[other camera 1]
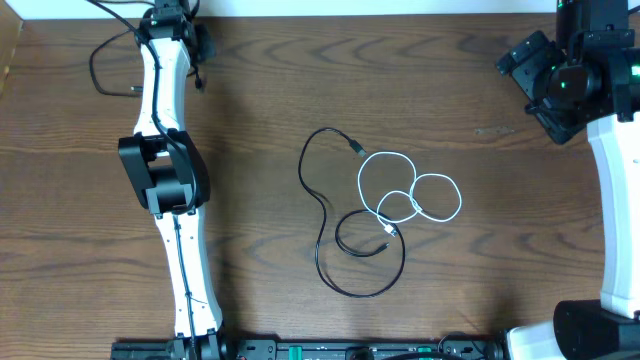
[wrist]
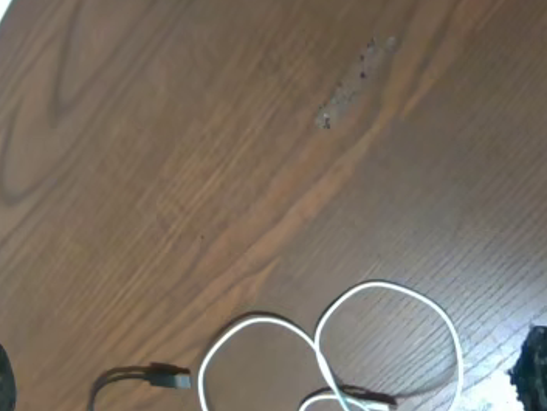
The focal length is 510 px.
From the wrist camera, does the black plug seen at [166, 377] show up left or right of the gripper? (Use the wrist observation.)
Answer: left
